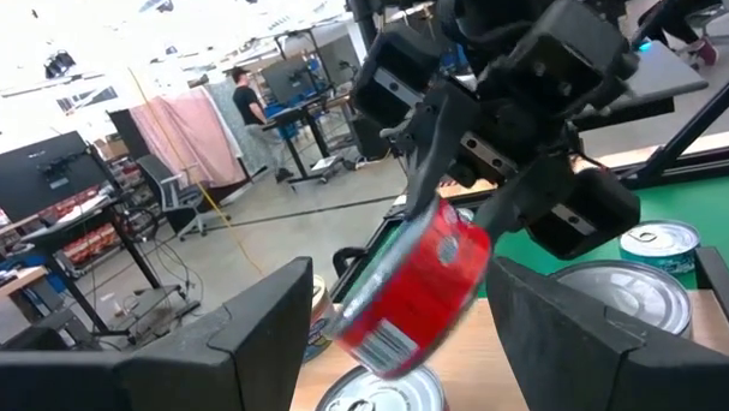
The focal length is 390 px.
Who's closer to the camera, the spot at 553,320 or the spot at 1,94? The spot at 553,320.
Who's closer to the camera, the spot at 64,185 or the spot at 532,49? The spot at 532,49.
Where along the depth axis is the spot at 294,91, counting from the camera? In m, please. 4.7m.
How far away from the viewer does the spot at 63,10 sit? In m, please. 4.4m.
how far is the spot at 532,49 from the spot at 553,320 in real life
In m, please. 0.2m.
